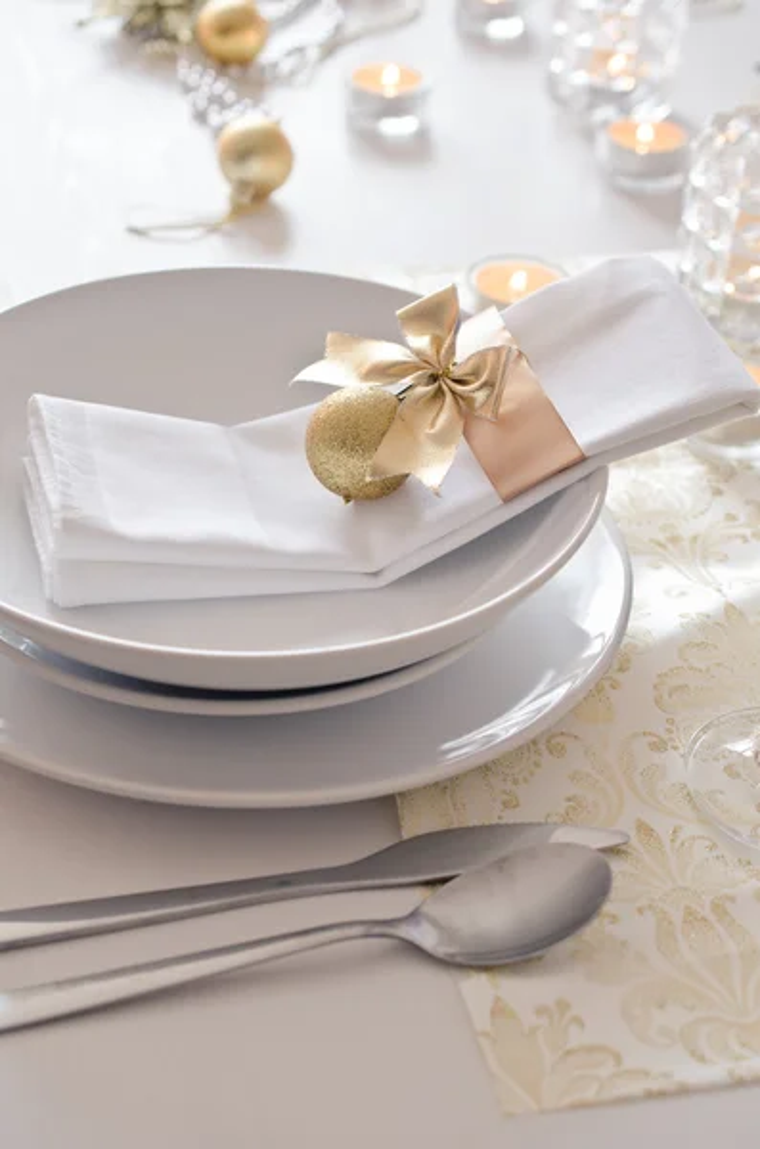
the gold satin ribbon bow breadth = 2.8 in
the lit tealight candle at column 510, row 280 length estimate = 1.6 in
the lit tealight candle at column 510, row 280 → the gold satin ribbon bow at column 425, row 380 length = 7.9 in
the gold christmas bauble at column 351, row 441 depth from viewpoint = 29.6 in
